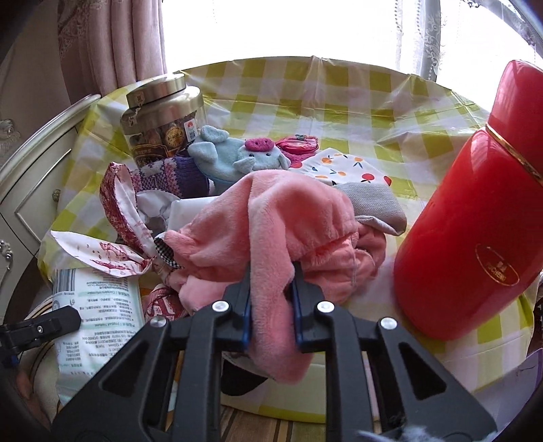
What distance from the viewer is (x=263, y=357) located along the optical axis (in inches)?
2.99

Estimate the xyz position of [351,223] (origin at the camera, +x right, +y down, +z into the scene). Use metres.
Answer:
(0.050, 0.008, 0.131)

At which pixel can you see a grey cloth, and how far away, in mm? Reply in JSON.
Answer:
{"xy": [373, 201], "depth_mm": 191}

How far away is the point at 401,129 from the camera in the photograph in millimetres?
370

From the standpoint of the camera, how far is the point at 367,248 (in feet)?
0.551

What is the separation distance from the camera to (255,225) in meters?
0.105

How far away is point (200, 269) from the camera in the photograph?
0.140 meters

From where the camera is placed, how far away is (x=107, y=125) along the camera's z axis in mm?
314

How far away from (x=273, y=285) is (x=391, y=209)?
0.492ft

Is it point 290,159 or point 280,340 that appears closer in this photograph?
point 280,340

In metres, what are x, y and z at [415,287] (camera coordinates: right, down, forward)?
(0.118, 0.064, 0.137)

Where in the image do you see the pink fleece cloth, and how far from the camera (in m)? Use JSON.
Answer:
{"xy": [288, 211], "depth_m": 0.114}

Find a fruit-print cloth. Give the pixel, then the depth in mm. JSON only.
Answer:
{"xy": [343, 167], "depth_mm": 285}

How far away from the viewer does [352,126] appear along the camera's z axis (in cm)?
41.8

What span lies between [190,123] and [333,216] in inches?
9.27

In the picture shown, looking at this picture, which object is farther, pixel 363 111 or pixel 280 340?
pixel 363 111

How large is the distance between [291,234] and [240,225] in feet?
0.116

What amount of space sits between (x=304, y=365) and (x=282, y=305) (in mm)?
34

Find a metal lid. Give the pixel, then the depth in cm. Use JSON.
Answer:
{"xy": [163, 119], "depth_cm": 22.4}

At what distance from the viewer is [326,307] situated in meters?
0.077

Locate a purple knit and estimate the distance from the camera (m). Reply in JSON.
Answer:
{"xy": [176, 177], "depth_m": 0.247}

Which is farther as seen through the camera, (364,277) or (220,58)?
(220,58)

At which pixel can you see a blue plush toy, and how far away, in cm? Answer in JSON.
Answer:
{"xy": [238, 156], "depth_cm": 24.7}
